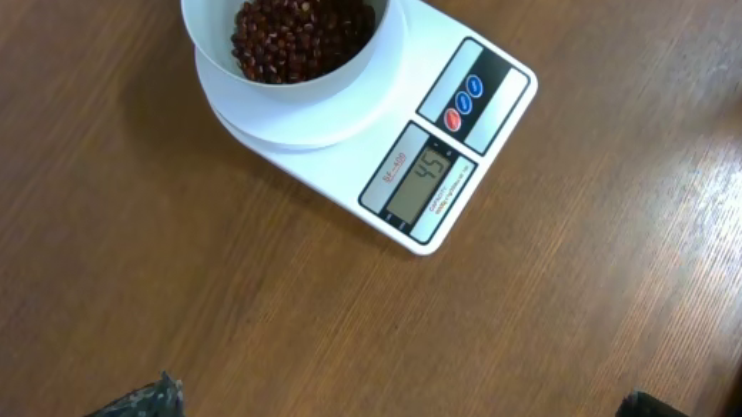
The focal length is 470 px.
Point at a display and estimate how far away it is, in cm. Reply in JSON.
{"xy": [431, 164], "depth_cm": 31.4}
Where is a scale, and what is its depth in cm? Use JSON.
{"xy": [391, 146], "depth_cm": 31.3}
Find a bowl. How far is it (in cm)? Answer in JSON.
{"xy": [216, 29], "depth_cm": 28.3}
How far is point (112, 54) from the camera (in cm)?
35.2
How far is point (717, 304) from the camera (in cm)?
31.7
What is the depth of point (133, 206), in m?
0.335
